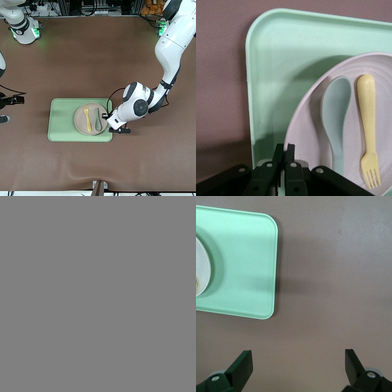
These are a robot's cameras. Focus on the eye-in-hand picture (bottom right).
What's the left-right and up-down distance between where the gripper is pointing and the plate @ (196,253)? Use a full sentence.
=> To point right at the plate @ (196,253), I need to shift 27.1 cm left and 13.6 cm up.
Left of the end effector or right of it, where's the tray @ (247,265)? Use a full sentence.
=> The tray @ (247,265) lies to the gripper's left.
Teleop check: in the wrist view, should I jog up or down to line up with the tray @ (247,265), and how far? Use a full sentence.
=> On the wrist cam picture, the tray @ (247,265) is away from where the fingers aim, vertically, by 10.5 cm up.
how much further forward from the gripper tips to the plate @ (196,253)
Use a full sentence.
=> In the pointing direction, the distance still to close between the jaws and the plate @ (196,253) is 24.9 cm.
